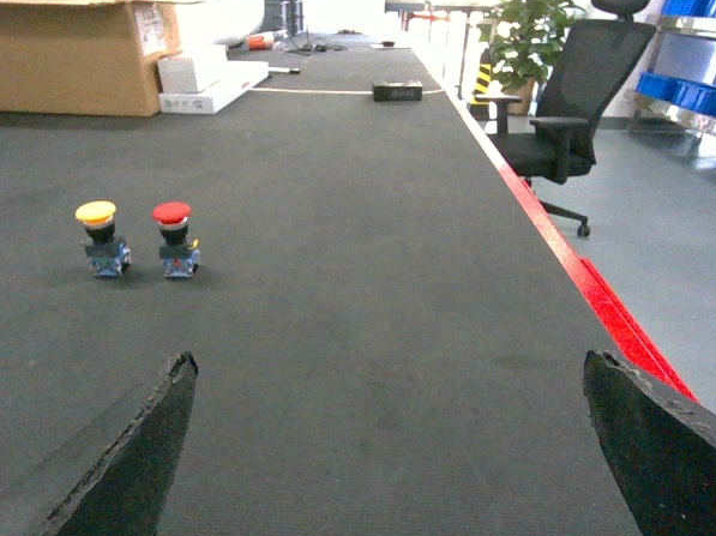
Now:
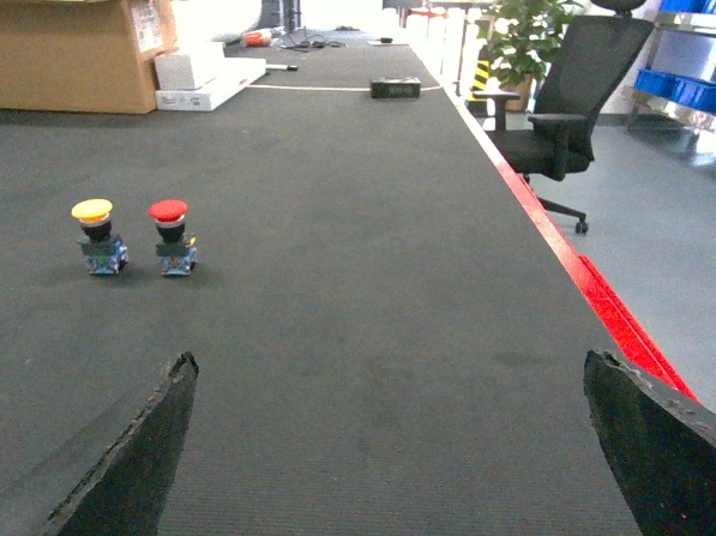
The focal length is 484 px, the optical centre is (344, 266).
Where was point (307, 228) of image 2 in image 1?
[309, 231]
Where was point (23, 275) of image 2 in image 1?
[27, 276]
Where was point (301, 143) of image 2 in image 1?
[303, 146]
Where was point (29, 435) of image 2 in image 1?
[33, 436]
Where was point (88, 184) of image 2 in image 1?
[91, 186]
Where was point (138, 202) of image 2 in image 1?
[141, 204]
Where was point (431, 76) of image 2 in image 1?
[433, 79]
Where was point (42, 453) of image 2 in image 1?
[46, 454]
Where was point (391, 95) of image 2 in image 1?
[393, 98]
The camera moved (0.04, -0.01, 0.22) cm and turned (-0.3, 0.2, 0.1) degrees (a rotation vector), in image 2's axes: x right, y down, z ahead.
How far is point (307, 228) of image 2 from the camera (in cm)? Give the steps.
Same point in image 1: (309, 231)
Lens distortion: small
Without the rotation = (309, 231) rotated by (0.3, -0.2, -0.1) degrees = (307, 229)
Disparity in y = 229 - 228 = 1 px, too small to triangulate
Depth ≈ 65.0 cm
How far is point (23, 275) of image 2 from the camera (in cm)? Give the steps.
Same point in image 1: (27, 276)
Lens distortion: small
Without the rotation = (27, 276) rotated by (0.3, -0.2, -0.1) degrees = (25, 274)
Disparity in x = 25 - 23 = 2 px, too small to triangulate
Depth ≈ 53.6 cm
